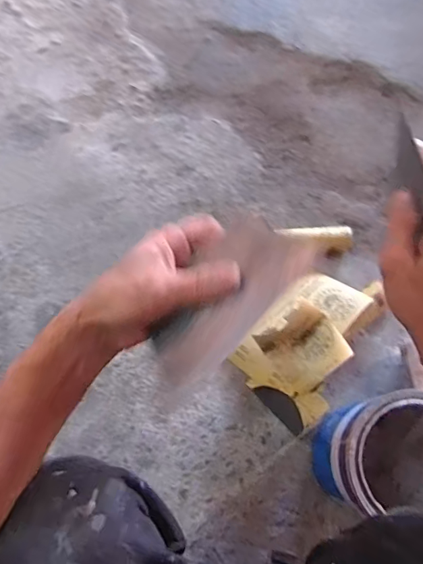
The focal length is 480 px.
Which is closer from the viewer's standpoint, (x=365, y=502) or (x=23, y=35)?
(x=365, y=502)

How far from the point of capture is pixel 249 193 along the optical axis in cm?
91.0

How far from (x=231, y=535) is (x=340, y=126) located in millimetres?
762

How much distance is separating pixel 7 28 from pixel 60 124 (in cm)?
24.5

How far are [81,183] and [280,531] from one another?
676mm

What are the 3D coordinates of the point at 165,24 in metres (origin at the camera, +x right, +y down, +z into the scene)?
(-0.093, -0.525, 1.000)

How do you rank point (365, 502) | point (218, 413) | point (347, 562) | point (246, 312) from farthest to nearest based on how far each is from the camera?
point (218, 413) → point (365, 502) → point (347, 562) → point (246, 312)

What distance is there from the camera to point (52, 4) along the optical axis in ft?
3.311

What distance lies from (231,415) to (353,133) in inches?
23.29

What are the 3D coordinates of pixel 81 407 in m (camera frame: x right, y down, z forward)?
(-0.208, 0.201, 0.768)

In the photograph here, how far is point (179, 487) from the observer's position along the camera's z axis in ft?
2.351

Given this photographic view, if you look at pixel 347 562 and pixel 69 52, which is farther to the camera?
pixel 69 52

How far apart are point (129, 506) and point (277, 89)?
33.46 inches

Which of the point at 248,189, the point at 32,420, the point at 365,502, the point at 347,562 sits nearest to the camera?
the point at 32,420

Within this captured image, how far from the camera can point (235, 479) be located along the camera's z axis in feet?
2.379

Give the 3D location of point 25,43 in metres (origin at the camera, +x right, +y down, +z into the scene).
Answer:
(-0.365, -0.470, 0.974)

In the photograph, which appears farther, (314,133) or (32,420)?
(314,133)

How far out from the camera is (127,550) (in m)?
0.351

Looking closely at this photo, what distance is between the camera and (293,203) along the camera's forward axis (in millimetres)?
904

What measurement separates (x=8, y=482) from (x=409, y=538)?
11.91 inches

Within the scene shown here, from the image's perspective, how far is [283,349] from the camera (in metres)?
0.746

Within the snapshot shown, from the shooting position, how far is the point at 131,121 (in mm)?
937

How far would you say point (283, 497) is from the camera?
71.2 centimetres
